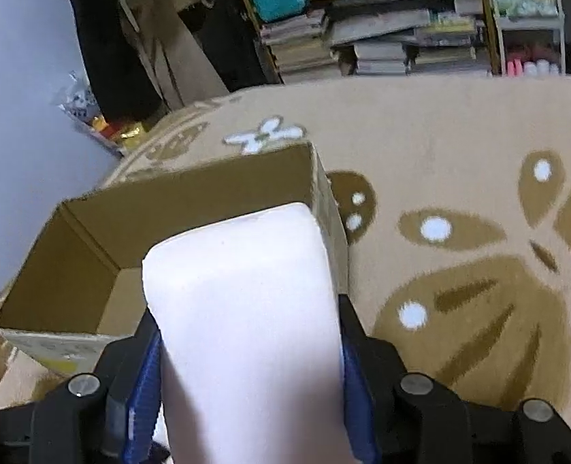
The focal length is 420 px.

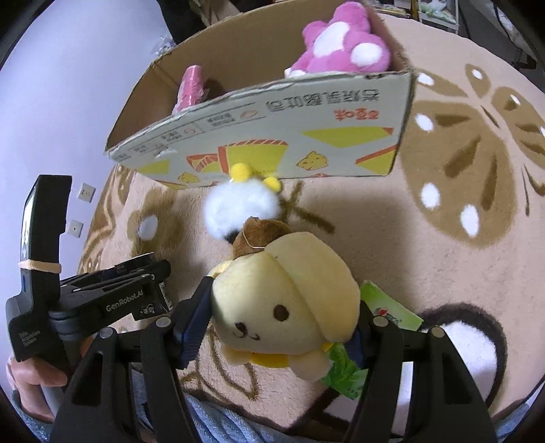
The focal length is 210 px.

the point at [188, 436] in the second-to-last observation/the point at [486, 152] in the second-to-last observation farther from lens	The point at [486, 152] in the second-to-last observation.
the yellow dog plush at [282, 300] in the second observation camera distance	8.0 centimetres.
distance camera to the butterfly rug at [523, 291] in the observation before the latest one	27.2 centimetres.
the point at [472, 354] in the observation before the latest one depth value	25.9 centimetres.
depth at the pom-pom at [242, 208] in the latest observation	15.7 centimetres.
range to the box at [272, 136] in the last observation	12.3 centimetres.
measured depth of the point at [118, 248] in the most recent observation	25.5 centimetres.
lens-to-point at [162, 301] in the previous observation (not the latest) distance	9.8 centimetres.
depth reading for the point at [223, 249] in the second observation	19.6 centimetres.
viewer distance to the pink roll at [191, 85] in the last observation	18.4 centimetres.
